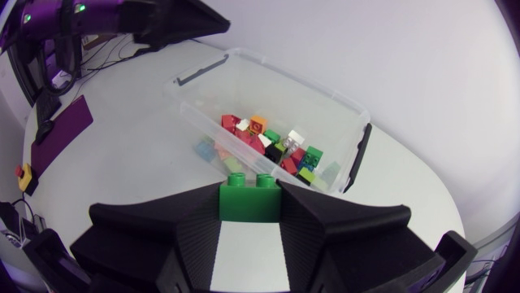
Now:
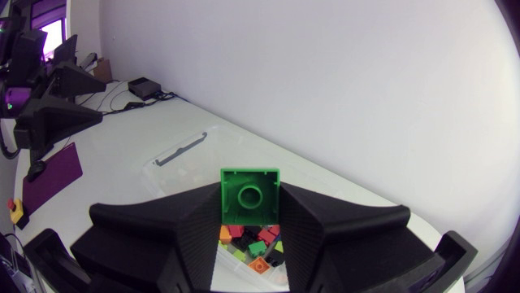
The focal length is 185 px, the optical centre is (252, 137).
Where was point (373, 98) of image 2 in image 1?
[391, 38]
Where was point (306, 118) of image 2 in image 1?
[324, 53]
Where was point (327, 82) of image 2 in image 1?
[346, 19]
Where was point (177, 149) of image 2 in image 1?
[198, 70]
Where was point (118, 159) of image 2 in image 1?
[130, 100]
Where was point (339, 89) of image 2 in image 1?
[357, 26]
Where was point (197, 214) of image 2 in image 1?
on the gripper
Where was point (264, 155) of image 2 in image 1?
[289, 73]
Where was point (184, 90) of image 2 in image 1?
hidden
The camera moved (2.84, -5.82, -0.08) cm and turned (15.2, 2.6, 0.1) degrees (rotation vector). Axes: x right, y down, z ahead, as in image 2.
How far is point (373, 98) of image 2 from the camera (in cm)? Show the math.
Same point in image 1: (391, 38)
Lens distortion: too large to triangulate
Depth by eye ≈ 39.1 cm
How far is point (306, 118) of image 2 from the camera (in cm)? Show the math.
Same point in image 1: (324, 53)
Lens distortion: too large to triangulate
Depth by eye ≈ 53.8 cm
